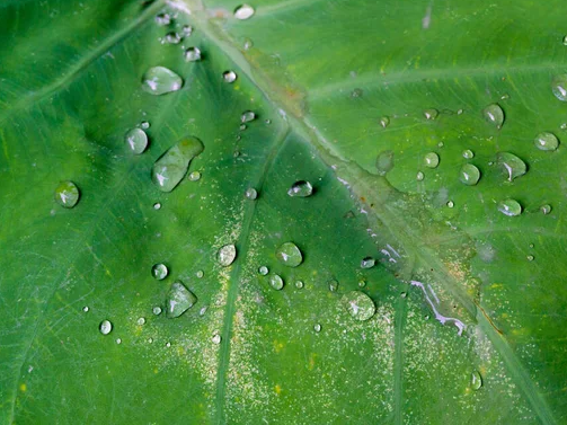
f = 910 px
What's the distance to the tiny water bead at pixel (175, 164) from the camera position in m? Just the number.
Answer: 0.176
Please, the length of the tiny water bead at pixel (175, 164) in m? Just the number.
Answer: 0.012
